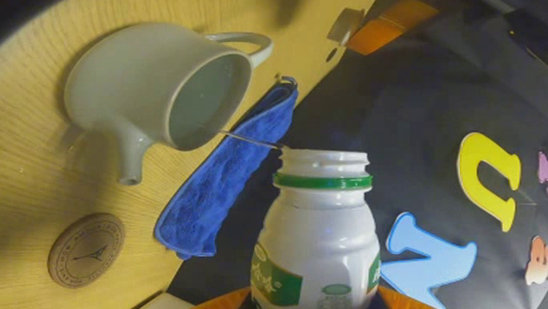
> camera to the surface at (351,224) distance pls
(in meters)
0.092 meters
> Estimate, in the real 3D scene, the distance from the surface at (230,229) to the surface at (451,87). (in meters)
0.708 meters
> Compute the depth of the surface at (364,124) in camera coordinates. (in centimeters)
54.5 centimeters
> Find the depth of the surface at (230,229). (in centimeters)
44.0 centimeters
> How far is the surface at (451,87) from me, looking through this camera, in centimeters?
51.5 centimeters
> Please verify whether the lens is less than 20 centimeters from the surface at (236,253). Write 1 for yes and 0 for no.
0
